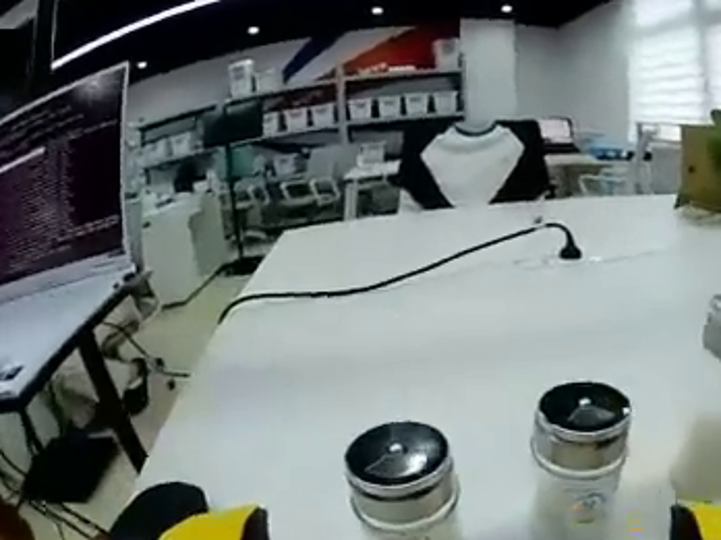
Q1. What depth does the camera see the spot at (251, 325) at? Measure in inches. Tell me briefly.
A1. About 22.6 inches from the camera.

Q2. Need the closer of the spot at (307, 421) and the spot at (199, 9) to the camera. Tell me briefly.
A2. The spot at (307, 421).

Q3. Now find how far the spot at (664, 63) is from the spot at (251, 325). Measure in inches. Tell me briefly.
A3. Straight line: 160.9 inches.

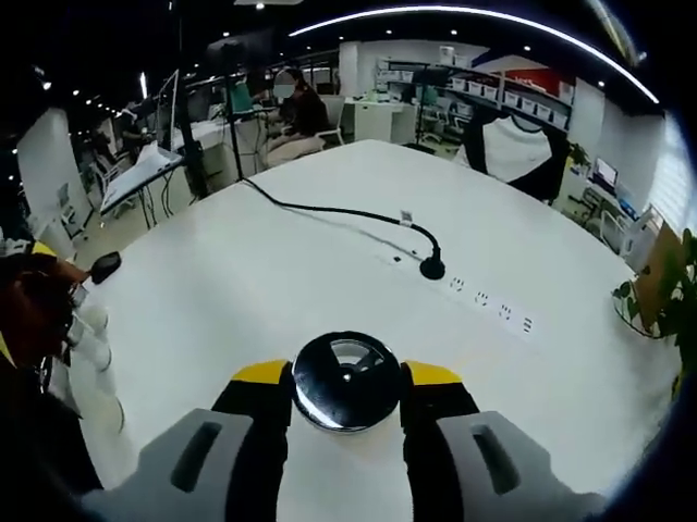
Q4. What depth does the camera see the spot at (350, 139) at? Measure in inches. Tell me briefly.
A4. About 127.2 inches from the camera.

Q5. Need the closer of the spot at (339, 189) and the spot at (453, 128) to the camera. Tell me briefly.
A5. The spot at (339, 189).

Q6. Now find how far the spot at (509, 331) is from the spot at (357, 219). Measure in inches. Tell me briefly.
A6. Straight line: 12.4 inches.

